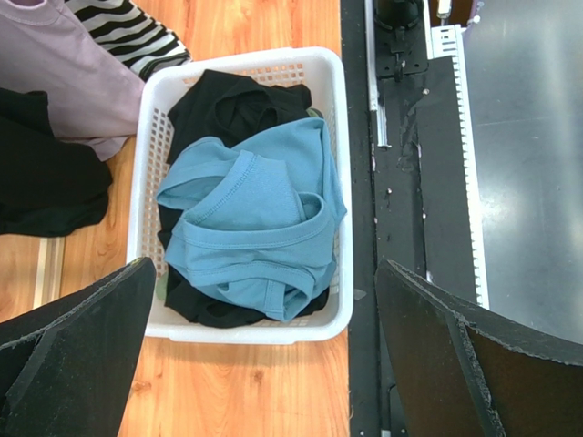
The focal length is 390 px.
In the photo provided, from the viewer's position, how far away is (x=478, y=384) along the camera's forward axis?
0.080 m

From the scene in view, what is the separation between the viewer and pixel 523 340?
0.081m

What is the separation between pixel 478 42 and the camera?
1.834 feet

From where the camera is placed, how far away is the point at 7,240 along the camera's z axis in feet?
2.046

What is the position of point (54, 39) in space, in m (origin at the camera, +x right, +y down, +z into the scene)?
(-0.253, -0.191, 0.401)

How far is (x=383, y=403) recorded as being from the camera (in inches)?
18.79

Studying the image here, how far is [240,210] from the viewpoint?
1.263 feet

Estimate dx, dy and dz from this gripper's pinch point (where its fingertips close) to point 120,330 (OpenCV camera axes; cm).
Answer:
(-3.9, 1.3, -3.8)

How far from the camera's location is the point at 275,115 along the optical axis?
18.28 inches

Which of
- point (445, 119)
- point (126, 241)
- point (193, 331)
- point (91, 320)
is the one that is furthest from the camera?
point (126, 241)

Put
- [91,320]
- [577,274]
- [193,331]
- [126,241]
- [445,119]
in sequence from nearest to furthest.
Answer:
[91,320]
[193,331]
[577,274]
[445,119]
[126,241]

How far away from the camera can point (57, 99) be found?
0.474m

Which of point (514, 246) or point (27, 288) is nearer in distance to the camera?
point (514, 246)

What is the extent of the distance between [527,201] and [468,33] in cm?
25.1

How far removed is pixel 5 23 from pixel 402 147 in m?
0.476

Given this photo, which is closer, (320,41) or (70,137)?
(70,137)

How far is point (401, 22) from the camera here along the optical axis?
567 millimetres

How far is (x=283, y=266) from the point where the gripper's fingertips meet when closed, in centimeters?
26.1

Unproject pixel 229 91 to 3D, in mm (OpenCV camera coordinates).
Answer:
(-76, -152, 467)

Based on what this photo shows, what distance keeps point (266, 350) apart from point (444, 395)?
44.7cm

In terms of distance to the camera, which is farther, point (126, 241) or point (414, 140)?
point (126, 241)

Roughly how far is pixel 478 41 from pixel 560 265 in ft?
1.040

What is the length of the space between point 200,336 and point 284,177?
0.645 feet

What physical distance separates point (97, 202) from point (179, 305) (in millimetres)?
250

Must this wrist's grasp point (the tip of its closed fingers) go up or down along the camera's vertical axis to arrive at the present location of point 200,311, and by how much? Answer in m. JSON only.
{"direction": "down", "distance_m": 0.084}

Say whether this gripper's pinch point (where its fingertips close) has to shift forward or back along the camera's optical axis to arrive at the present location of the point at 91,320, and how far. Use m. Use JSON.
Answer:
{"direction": "back", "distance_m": 0.056}

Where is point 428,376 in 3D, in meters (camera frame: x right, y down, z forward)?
(0.035, 0.041, 0.103)
